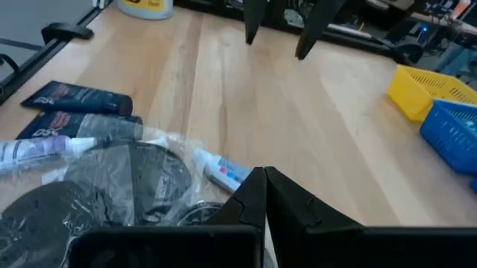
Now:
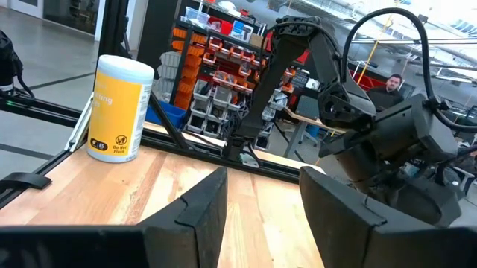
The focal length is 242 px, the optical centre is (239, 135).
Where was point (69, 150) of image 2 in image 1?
[98, 6]
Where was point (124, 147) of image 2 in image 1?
[159, 0]
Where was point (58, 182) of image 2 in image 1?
[99, 35]
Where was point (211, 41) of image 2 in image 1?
out of view
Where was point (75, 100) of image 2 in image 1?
out of view
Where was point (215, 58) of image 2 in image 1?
out of view
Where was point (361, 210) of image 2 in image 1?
on the gripper
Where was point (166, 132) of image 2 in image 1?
out of view
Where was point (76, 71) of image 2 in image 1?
out of view
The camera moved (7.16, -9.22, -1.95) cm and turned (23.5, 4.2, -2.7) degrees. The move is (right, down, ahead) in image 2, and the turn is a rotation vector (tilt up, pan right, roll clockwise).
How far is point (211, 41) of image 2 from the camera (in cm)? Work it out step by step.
In image 1: out of view, so can't triangulate
Depth ≈ 218.9 cm
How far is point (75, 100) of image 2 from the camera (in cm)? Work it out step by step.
In image 1: out of view, so can't triangulate
Depth ≈ 270.0 cm
